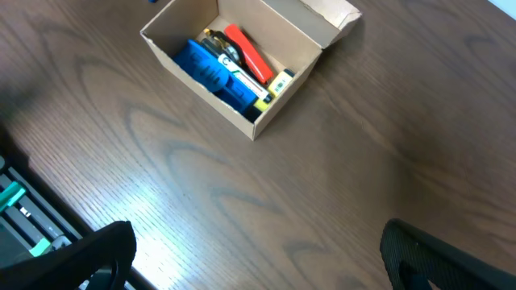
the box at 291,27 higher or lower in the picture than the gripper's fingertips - higher
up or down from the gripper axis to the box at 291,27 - up
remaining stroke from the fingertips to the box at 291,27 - 299 millimetres
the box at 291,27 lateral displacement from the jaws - right: 44 millimetres
